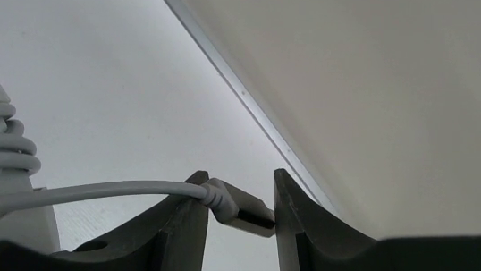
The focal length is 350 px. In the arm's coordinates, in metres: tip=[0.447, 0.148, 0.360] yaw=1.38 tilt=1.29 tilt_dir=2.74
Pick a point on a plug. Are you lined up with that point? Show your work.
Plug: at (237, 209)
Where the gripper would land, going straight down: (83, 231)
Error right in the image: about -0.009 m (measured in the arm's xy plane; from this camera angle, the point appears right of the landing spot)
Error up in the image: about -0.016 m (measured in the arm's xy plane; from this camera angle, the point appears above the landing spot)
Image right, in the arm's axes = (cos(yaw), sin(yaw)) = (cos(1.38), sin(1.38)) = (0.190, 0.982)
Image up, in the arm's axes = (-sin(yaw), cos(yaw)) = (-0.982, 0.190)
Move = error right * image right + error up * image up = -0.009 * (0.190, 0.982) + (-0.016) * (-0.982, 0.190) = (0.014, -0.012) m
Target = tip + move = (0.447, 0.148) + (0.014, -0.012) = (0.461, 0.136) m
Distance to move = sqrt(0.014^2 + (-0.012)^2) = 0.018 m
Lined up (within 0.02 m)? 0.018 < 0.02, so yes
